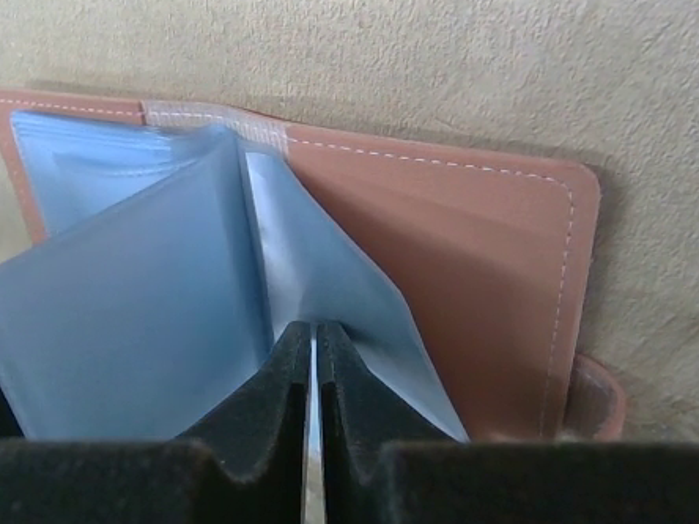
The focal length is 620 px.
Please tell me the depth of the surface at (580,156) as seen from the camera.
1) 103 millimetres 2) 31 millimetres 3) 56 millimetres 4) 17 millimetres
1) 103 millimetres
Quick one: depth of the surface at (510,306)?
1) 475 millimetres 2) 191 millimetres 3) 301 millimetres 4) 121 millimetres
4) 121 millimetres
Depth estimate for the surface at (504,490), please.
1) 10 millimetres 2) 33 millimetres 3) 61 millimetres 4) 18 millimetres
2) 33 millimetres
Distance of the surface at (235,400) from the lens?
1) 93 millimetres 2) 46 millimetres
1) 93 millimetres
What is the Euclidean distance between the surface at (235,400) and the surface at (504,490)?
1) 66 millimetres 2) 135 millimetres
1) 66 millimetres
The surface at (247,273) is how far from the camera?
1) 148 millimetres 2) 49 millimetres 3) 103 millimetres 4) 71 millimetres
1) 148 millimetres
